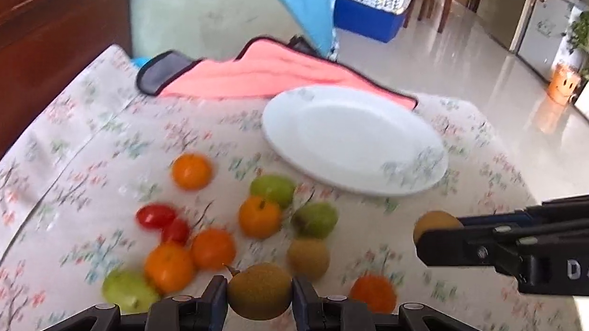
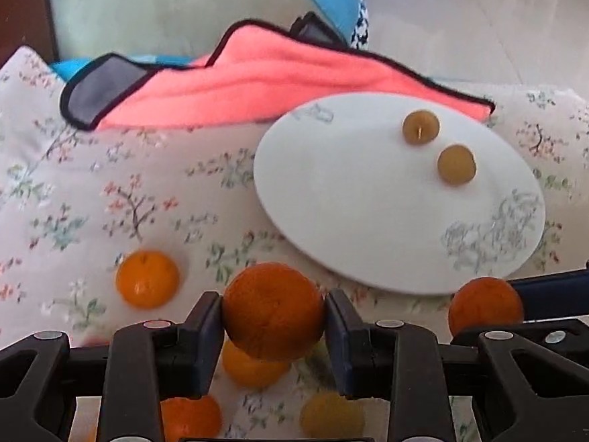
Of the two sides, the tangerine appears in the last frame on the left.
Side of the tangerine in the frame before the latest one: left.
